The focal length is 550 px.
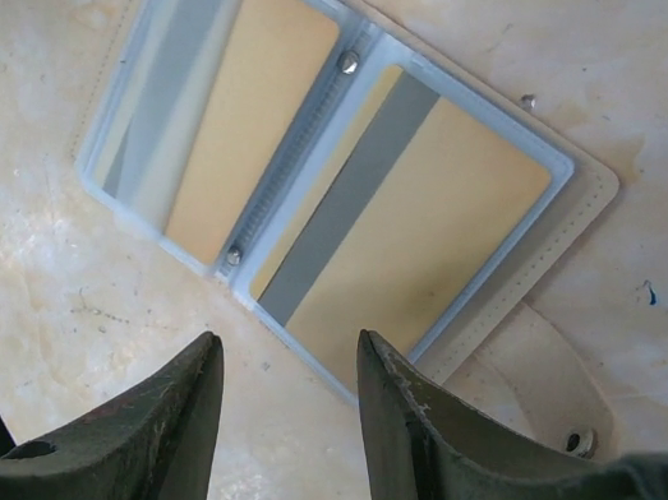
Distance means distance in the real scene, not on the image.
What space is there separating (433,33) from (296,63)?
38 mm

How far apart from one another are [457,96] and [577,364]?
0.075m

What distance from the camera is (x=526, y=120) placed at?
148mm

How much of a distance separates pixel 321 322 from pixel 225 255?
0.039m

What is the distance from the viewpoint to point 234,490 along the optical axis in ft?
0.689

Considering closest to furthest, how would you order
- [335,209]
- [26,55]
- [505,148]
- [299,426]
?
[505,148] < [335,209] < [299,426] < [26,55]

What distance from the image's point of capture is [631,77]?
0.139 m

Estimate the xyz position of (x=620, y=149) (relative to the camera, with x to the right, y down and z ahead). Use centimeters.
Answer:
(7.1, -2.5, 14.2)

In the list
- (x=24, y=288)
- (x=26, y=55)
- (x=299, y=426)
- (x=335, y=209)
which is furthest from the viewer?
(x=24, y=288)

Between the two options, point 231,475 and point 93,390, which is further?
point 93,390

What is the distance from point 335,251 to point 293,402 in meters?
0.061

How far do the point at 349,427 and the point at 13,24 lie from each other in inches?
7.98

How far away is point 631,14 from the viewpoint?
0.448 feet

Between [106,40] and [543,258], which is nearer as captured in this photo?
[543,258]

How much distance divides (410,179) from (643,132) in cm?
5.8

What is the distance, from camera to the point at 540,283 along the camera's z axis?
6.09 inches

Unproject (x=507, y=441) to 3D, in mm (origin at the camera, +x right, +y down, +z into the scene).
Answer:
(25, 27, 79)

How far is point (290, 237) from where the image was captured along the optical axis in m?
0.172

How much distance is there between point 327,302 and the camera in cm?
17.0

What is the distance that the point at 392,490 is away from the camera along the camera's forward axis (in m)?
0.095

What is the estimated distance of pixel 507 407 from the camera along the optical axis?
0.164m

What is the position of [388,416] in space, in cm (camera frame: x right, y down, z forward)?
(1.0, 3.0, 10.0)

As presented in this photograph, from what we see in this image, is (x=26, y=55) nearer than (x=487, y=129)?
No
